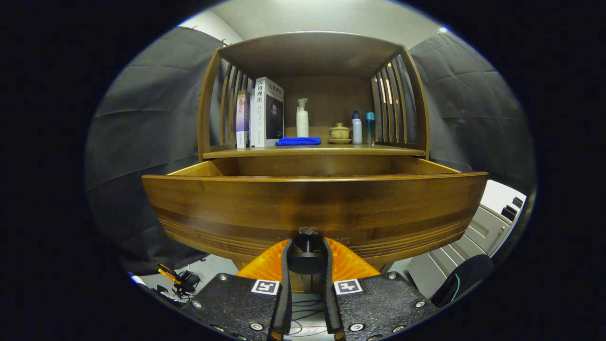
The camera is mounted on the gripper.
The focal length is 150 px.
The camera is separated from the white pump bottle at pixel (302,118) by 50.9 centimeters.
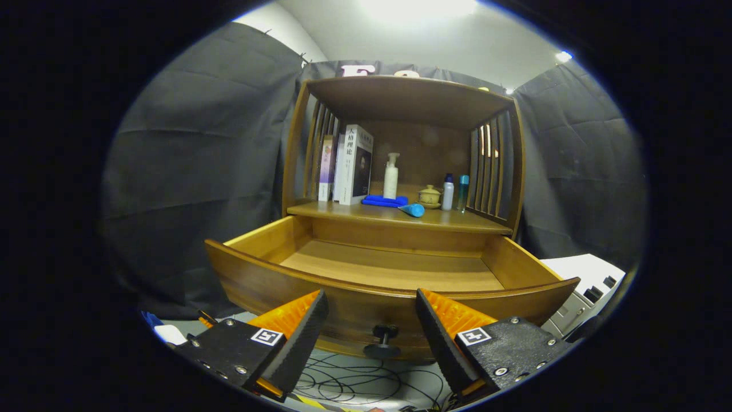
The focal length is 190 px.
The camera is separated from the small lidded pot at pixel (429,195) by 56.7 centimeters.
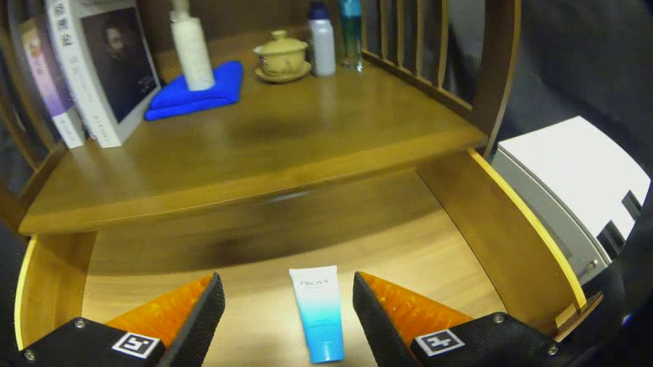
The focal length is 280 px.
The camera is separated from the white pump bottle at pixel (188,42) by 29.4 centimeters.
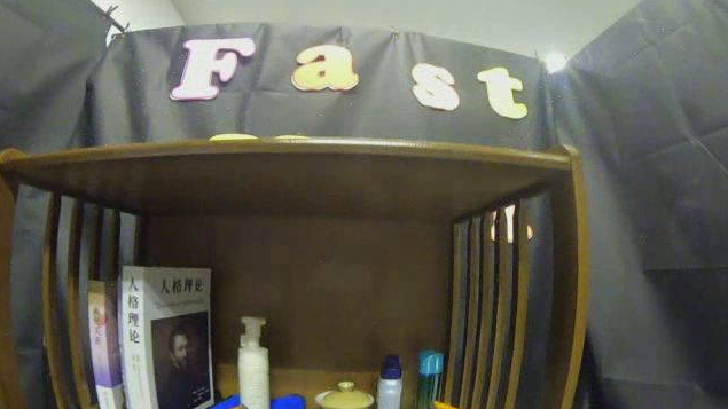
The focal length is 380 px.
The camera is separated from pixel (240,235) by 58.5 centimeters.
